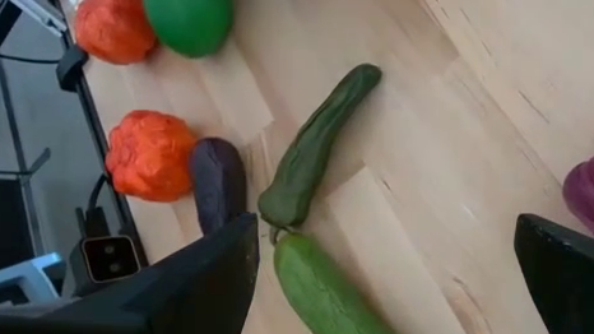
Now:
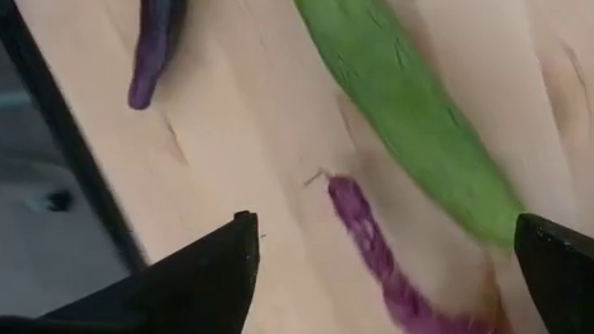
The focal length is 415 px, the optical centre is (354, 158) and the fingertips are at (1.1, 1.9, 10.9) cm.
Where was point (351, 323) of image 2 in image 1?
out of view
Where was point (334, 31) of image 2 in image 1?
[297, 294]
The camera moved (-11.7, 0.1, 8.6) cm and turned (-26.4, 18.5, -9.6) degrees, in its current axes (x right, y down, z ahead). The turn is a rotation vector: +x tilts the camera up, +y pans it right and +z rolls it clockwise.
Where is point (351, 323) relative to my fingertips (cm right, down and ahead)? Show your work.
In image 1: out of view, so can't triangulate
Depth by eye ≈ 23.4 cm
Right of the camera = (x − centre x) × depth / focal length = (351 − 354) × 23.4 / 415 = -0.2 cm
Down from the camera = (y − centre y) × depth / focal length = (323 − 158) × 23.4 / 415 = 9.3 cm
Offset = (right, down, depth) − fingertips = (-0.2, 9.3, 23.4) − (1.1, 1.9, 10.9) = (-1.3, 7.4, 12.5) cm
Would closing now pinch that exact spot? no
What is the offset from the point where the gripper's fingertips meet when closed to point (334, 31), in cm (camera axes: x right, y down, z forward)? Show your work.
In image 1: (297, 294)
Lens distortion: small
Corrected for the turn = (297, 294) rotated by (26.4, -18.5, 9.6) degrees = (144, 76)
Disparity in x = 144 − 334 = -190 px
Pixels from centre = 144 − 354 = -210 px
Depth = (focal length × move right − pixels from centre × move ahead) / disparity = (415 × (-11.7) − (-210) × 8.6) / (-190) = (-4855.5 − (-1806)) / (-190) = -3049.5 / (-190) = 16.1 cm
Right of the camera = (x − centre x) × depth / focal length = (334 − 354) × 16.1 / 415 = -0.8 cm
Down from the camera = (y − centre y) × depth / focal length = (31 − 158) × 16.1 / 415 = -4.9 cm
Offset = (right, down, depth) − fingertips = (-0.8, -4.9, 16.1) − (1.1, 1.9, 10.9) = (-1.9, -6.8, 5.2) cm
Would closing now pinch that exact spot? no
